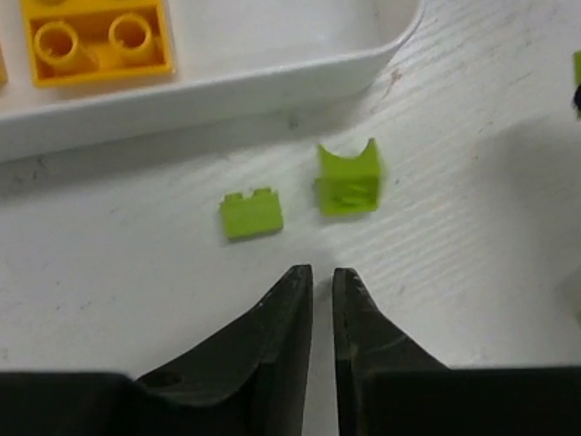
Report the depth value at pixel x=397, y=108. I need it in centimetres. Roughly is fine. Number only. 16
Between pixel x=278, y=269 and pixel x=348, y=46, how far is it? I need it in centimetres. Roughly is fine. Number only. 7
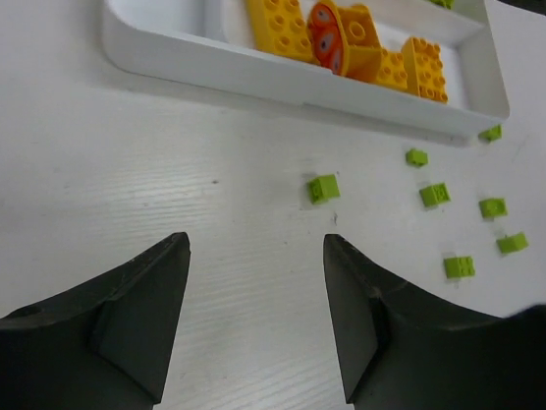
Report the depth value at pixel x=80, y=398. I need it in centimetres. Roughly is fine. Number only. 7
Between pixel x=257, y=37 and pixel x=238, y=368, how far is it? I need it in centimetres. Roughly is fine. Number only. 21
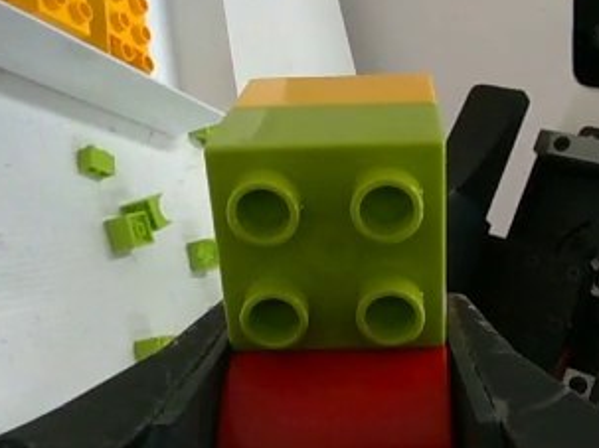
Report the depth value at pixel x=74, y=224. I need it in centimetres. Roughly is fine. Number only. 34
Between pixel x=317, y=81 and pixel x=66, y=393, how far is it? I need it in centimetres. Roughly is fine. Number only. 23
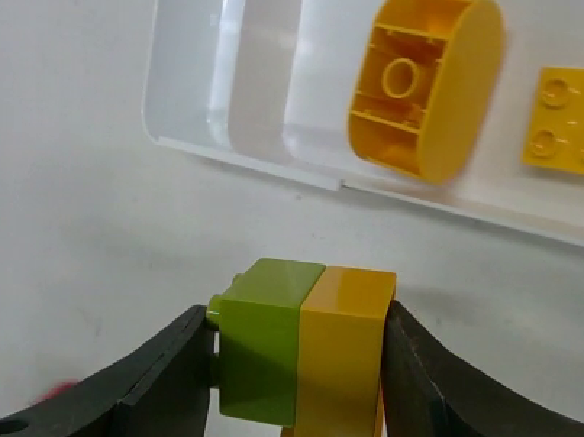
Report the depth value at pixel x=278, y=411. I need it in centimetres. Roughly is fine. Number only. 13
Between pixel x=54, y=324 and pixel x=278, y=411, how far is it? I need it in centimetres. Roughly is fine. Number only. 38
